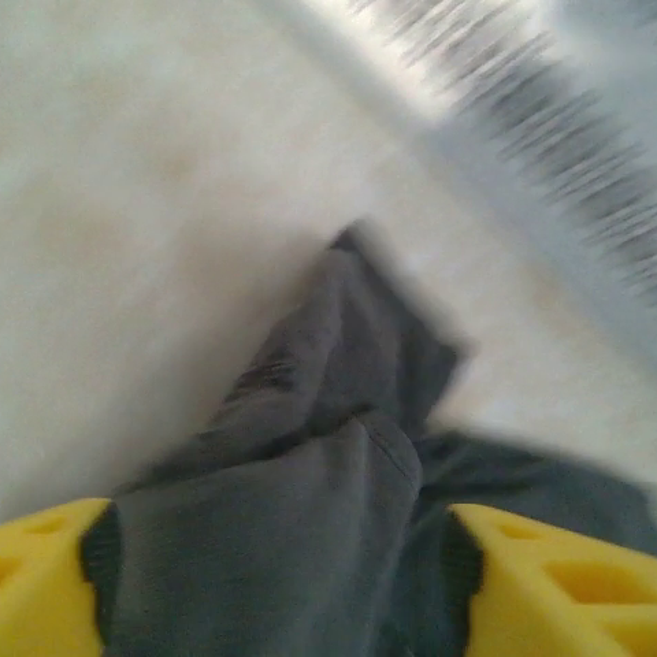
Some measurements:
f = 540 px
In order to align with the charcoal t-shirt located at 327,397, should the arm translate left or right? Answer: Right
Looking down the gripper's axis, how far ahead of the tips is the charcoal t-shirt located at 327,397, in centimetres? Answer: 17.4 cm
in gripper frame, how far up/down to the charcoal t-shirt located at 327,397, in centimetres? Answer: 8.5 cm down
